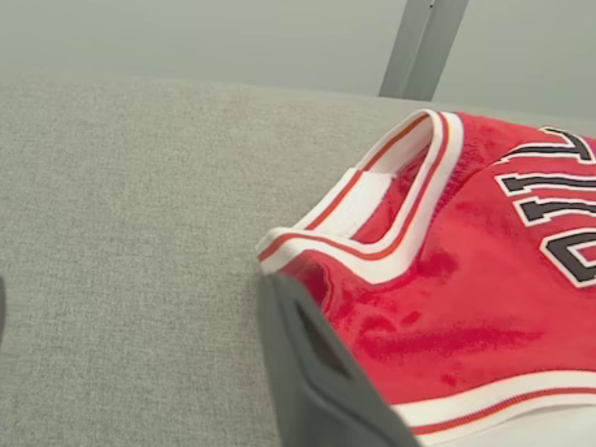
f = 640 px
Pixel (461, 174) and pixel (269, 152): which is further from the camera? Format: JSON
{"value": "pixel (269, 152)"}
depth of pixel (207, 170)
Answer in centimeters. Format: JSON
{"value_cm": 38.1}
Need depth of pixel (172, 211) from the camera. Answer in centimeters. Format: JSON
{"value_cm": 33.9}
